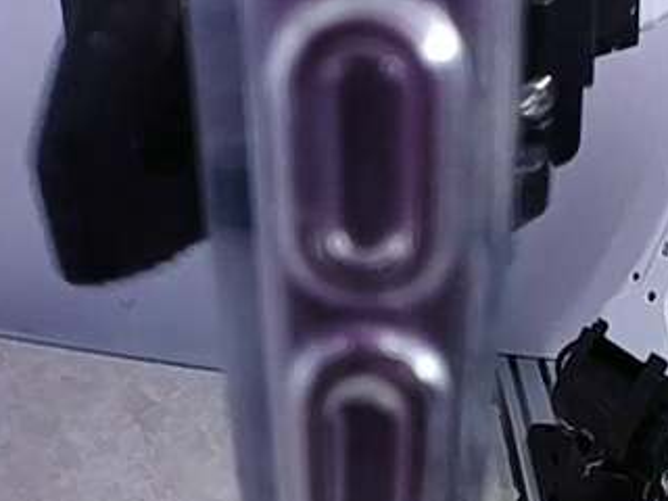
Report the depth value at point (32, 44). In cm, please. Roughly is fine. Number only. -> 60
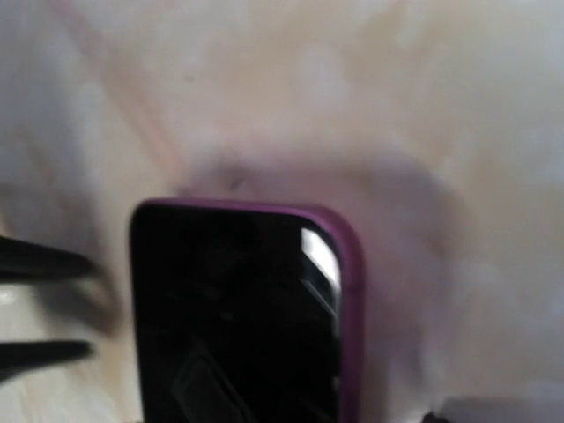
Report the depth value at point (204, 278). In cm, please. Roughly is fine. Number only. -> 10
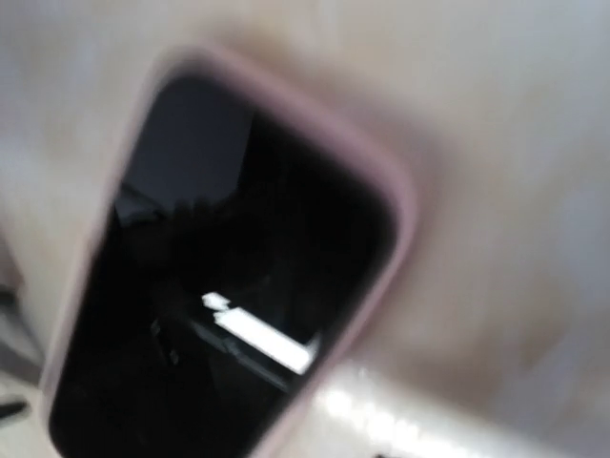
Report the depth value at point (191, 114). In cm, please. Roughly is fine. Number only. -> 11
